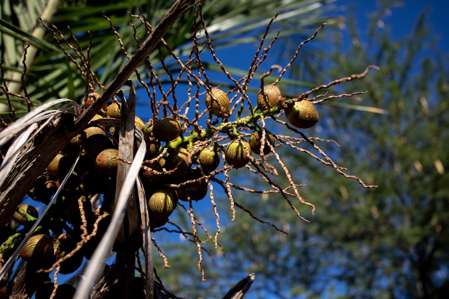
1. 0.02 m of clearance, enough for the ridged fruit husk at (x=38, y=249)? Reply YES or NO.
NO
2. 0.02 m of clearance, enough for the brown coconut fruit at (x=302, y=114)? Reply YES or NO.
NO
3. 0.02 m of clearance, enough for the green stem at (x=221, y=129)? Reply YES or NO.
YES
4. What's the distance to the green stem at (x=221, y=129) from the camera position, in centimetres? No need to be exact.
75 cm from the camera.
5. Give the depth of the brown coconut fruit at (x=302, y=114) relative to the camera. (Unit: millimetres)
Approximately 739 mm.
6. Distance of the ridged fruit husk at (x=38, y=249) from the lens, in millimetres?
Maybe 689 mm.
